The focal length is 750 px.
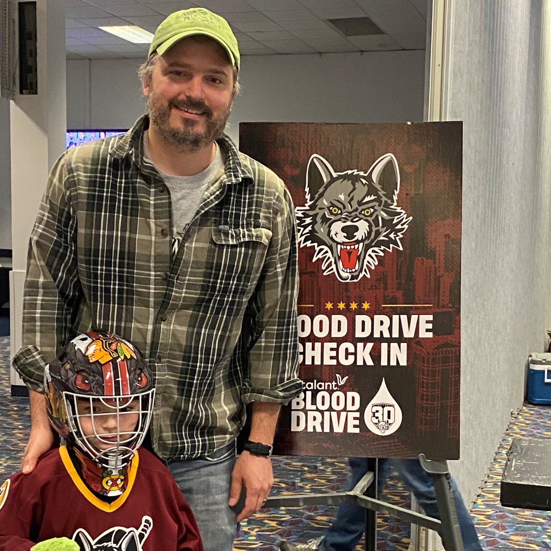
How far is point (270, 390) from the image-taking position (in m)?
1.64

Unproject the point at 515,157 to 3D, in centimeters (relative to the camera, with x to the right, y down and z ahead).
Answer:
(144, -71, 451)

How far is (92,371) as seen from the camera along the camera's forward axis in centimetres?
134

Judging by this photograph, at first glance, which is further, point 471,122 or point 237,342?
point 471,122

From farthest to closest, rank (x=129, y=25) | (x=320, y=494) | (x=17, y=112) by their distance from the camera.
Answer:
(x=129, y=25), (x=17, y=112), (x=320, y=494)

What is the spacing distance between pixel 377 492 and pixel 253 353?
0.98m

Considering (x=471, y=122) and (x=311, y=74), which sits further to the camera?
(x=311, y=74)

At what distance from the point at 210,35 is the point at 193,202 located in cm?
34

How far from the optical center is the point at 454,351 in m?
1.91

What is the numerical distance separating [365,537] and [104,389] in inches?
50.8

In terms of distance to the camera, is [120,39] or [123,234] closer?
[123,234]

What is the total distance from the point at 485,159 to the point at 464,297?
74 centimetres

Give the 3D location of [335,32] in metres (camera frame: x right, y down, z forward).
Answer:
(0.75, -3.02, 9.36)

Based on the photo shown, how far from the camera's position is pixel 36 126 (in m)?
5.78

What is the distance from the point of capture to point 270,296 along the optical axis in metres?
1.65

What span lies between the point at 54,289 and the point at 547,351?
625 centimetres

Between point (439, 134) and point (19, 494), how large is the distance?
1.28 metres

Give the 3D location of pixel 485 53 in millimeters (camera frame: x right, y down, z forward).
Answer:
(905, -959, 3252)

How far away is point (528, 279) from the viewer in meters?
5.66

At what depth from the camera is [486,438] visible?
383 centimetres

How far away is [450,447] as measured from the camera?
6.25 feet

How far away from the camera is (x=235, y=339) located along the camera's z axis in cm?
162

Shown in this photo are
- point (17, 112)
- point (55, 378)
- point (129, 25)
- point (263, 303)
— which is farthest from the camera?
point (129, 25)
